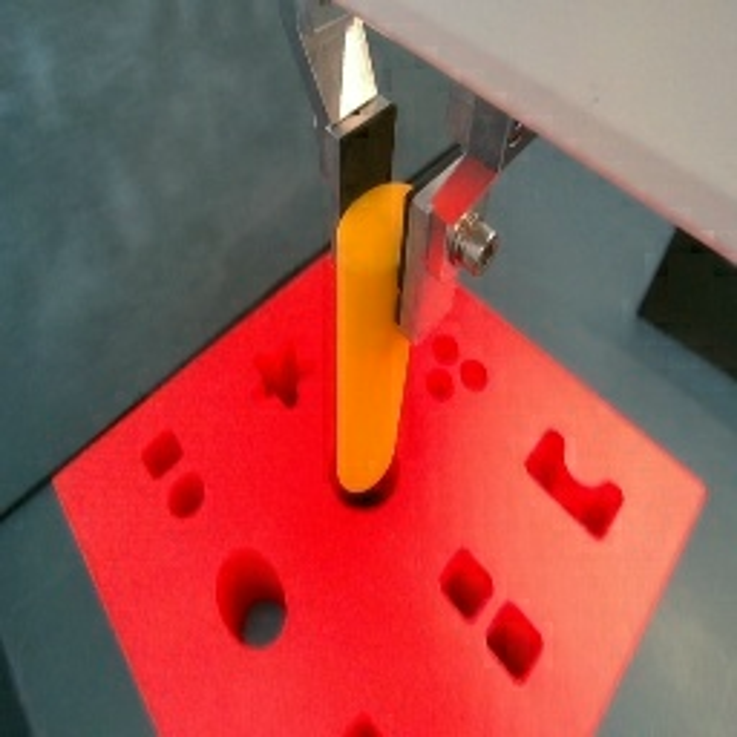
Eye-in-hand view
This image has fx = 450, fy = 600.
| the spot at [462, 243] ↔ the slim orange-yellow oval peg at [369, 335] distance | 2 in |
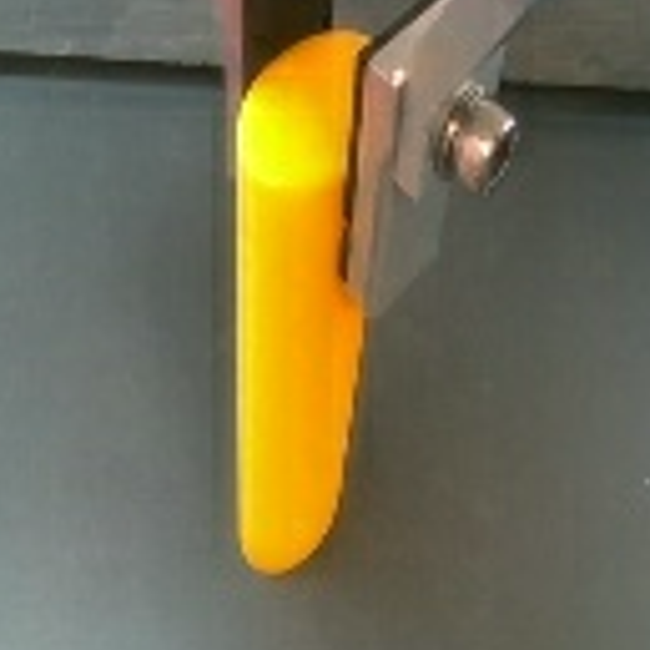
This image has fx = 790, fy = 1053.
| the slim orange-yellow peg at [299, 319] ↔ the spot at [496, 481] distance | 4 in |
